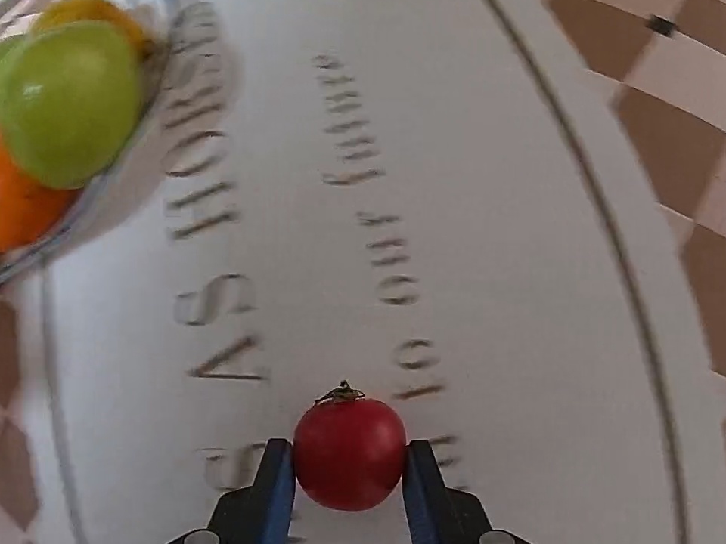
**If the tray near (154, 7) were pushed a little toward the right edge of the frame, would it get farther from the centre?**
No.

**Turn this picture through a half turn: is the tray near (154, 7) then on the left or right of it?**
Right.

